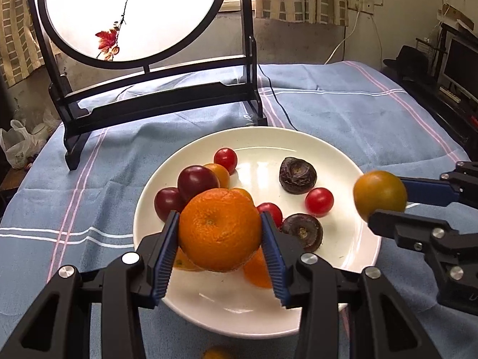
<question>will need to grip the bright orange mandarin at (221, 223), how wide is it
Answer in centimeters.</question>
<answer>4</answer>
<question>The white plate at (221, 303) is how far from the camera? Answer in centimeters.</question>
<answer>16</answer>
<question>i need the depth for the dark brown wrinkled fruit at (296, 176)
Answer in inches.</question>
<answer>9</answer>
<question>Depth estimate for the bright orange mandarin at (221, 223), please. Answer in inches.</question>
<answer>4</answer>
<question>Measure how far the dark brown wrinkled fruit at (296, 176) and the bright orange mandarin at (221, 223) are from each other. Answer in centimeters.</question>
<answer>16</answer>
